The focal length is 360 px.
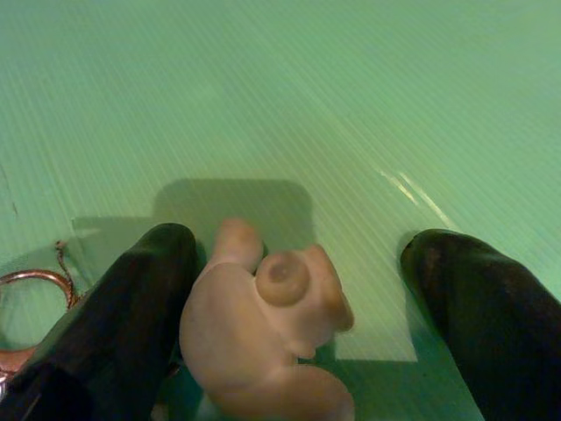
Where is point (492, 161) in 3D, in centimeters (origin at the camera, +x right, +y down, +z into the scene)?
(6.9, -1.6, 11.8)

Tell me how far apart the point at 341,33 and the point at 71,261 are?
12.5cm

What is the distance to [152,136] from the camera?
0.124m

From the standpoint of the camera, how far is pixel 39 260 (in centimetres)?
10.6

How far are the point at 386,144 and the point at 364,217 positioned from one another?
1.10 inches

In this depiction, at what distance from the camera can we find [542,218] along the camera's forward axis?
11.1cm

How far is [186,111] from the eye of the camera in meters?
0.128

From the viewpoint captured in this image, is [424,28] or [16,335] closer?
[16,335]

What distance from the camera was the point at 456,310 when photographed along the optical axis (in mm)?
80

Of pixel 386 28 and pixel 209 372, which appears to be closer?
pixel 209 372

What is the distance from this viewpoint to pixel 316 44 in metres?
0.138

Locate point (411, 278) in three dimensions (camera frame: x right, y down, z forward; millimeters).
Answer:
(34, 19, 95)

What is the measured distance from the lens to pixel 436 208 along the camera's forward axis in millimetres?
112

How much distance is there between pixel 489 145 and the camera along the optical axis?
12.0 cm

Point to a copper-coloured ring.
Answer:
(31, 290)

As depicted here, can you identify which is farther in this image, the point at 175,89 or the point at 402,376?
the point at 175,89

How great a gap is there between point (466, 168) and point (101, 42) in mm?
144

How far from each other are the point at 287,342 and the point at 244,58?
10.6cm
